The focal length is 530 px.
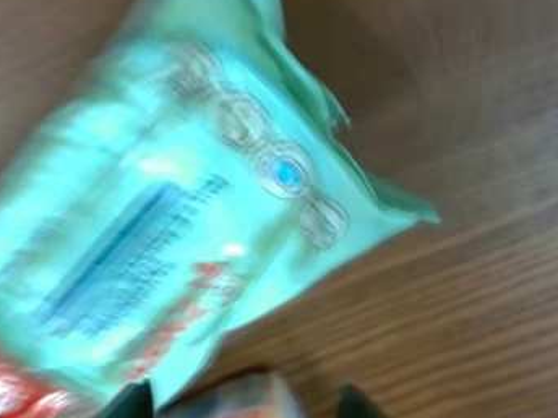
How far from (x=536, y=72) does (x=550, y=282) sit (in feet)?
0.25

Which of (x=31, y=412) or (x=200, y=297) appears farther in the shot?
(x=31, y=412)

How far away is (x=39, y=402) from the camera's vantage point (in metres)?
0.18

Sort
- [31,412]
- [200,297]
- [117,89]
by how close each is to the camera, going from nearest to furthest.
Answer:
1. [117,89]
2. [200,297]
3. [31,412]

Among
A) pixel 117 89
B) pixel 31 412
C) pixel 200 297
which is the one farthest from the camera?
pixel 31 412

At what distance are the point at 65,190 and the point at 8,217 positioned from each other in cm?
1.7

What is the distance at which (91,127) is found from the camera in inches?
4.90

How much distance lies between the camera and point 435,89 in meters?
0.16

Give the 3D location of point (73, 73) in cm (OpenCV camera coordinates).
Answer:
(-5.7, -3.7, 14.2)

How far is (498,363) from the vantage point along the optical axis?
20.5 centimetres

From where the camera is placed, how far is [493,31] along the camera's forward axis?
15.1 cm

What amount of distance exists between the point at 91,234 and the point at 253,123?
0.171ft

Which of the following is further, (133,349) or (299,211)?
(133,349)

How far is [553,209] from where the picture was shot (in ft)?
0.59

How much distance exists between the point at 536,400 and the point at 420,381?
5.1 centimetres

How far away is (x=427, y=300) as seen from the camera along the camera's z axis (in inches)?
7.42

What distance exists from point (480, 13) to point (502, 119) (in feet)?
0.11

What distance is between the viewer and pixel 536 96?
6.35 inches

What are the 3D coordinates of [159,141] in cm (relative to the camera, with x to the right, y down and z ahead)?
(-2.8, -1.6, 12.1)

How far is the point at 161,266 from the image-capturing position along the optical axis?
136mm

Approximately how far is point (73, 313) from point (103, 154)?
0.150 feet

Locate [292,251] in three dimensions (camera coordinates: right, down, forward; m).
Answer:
(0.003, 0.011, 0.133)

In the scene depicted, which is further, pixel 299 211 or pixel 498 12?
pixel 498 12
